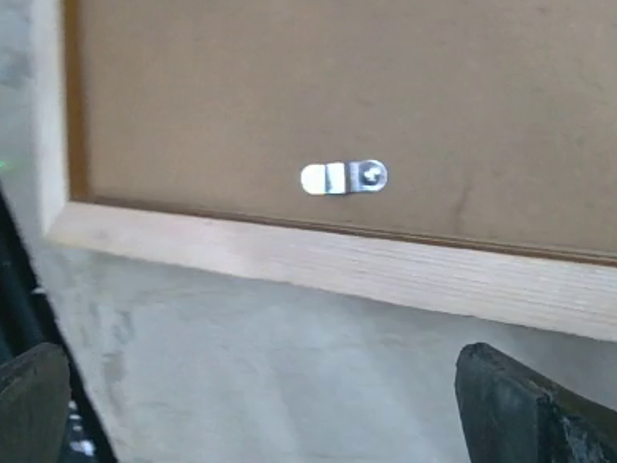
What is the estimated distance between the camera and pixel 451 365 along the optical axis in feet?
0.558

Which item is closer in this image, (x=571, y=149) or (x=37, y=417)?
(x=37, y=417)

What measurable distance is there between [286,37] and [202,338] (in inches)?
3.75

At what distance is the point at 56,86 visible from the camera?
0.788 feet

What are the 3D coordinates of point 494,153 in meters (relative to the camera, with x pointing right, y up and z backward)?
(0.042, 0.018, -0.162)

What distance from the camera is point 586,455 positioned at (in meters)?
0.090

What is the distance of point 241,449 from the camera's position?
0.697ft

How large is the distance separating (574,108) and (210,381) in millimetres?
133

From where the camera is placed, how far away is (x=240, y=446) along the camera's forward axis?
21.2cm

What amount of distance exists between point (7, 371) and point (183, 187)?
4.12 inches

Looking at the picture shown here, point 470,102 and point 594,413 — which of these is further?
point 470,102

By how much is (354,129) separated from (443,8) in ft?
0.115

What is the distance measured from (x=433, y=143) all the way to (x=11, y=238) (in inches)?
7.13

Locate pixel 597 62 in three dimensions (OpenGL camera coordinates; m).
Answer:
(0.060, 0.035, -0.149)

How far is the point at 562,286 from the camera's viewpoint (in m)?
0.151

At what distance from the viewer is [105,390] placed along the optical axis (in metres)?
0.249

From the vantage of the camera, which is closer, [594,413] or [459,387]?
[594,413]

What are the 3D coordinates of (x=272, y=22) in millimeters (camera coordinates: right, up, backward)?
(-10, 56, -191)

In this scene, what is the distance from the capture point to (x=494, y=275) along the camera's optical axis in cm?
15.9

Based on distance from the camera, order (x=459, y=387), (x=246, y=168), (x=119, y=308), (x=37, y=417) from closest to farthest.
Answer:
(x=37, y=417), (x=459, y=387), (x=246, y=168), (x=119, y=308)

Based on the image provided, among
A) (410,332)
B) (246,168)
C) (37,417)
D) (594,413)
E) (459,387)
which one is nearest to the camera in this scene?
(594,413)

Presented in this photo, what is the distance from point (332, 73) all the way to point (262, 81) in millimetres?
22

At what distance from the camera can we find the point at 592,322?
0.489ft
